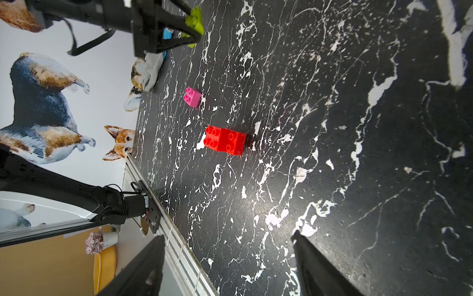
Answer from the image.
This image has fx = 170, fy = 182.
Query: Would the red lego located at <224, 140> lead if the pink brick located at <193, 96> and the red lego located at <224, 140> got reeled in toward the camera together?
Options: yes | no
Result: yes
Query: Suppose a depth sensor's output is colored so far things are bright and near things are dark. Which of the pink brick located at <193, 96> or the red lego located at <224, 140> shows up brighter?
Options: the red lego | the pink brick
Result: the pink brick
